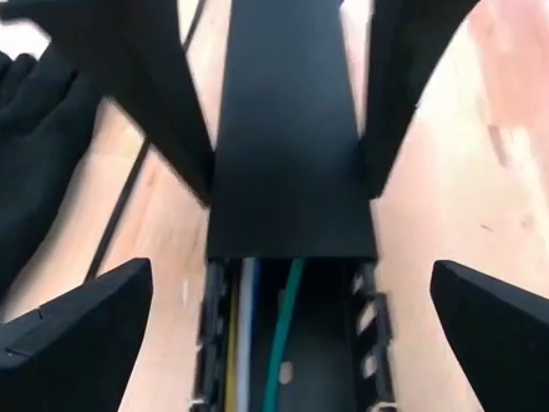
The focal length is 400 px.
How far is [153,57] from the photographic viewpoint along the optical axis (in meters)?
0.098

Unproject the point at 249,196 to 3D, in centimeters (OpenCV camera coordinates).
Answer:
(-0.8, -0.3, 12.7)

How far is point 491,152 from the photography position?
0.199 meters

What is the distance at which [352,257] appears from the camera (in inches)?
4.54

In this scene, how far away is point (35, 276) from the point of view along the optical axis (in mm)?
165

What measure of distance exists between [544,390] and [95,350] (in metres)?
0.082

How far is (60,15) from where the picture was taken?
8.0cm

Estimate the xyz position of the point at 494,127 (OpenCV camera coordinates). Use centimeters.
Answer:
(11.2, -4.0, 20.8)

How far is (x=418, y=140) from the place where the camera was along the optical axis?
20.5 centimetres

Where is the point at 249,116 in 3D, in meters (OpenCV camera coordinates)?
(-0.009, -0.032, 0.143)

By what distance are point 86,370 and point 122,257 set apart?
0.104 m

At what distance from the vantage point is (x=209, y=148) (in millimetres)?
135

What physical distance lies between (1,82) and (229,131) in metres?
0.159

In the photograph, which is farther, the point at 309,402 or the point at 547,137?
the point at 547,137

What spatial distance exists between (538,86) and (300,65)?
0.152m

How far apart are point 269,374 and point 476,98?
0.589 feet

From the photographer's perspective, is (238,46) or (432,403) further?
(238,46)

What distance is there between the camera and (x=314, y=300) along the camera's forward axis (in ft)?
0.506

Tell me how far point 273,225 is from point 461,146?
12.8 centimetres

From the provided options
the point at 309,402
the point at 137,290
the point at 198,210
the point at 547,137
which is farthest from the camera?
the point at 547,137

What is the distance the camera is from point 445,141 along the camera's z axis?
204 mm

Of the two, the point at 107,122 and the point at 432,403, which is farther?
the point at 107,122

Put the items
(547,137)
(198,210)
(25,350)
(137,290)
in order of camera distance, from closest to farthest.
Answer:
(25,350) → (137,290) → (198,210) → (547,137)
